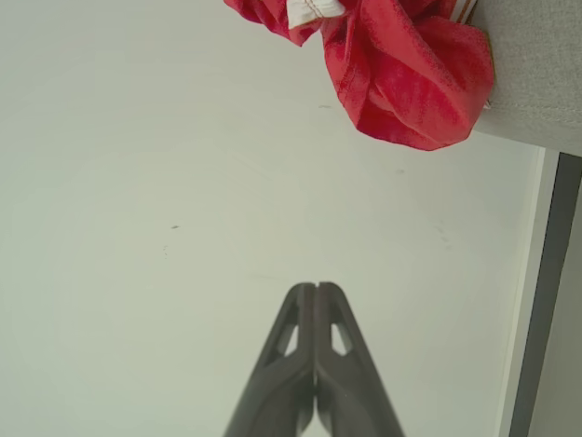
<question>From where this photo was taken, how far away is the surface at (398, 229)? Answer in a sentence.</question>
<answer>From the look of it, the surface at (398, 229) is 687 millimetres from the camera.</answer>
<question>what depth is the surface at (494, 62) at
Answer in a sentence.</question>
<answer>Seen from the camera, the surface at (494, 62) lies at a depth of 271 millimetres.</answer>
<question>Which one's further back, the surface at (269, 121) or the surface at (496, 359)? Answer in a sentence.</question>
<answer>Measured from the camera, the farther of the surface at (269, 121) and the surface at (496, 359) is the surface at (496, 359).</answer>
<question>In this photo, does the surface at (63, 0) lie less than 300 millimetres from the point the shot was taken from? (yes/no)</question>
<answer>No</answer>
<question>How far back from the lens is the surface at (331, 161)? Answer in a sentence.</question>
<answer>From the look of it, the surface at (331, 161) is 655 millimetres from the camera.</answer>
